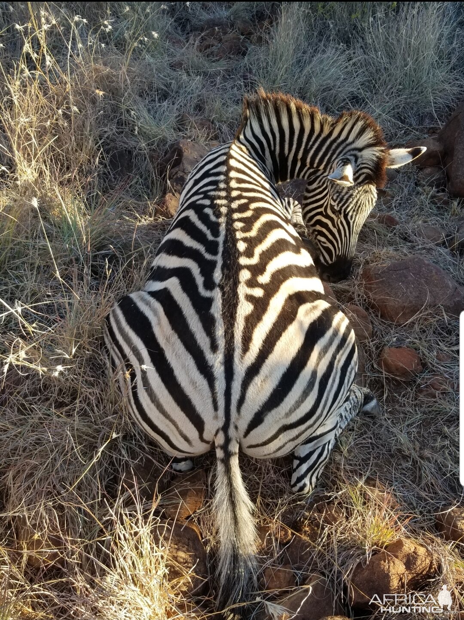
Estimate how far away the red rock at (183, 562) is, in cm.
223.2
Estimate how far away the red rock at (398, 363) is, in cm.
319.5
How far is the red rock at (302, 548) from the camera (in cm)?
235.9
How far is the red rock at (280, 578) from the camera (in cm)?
221.5
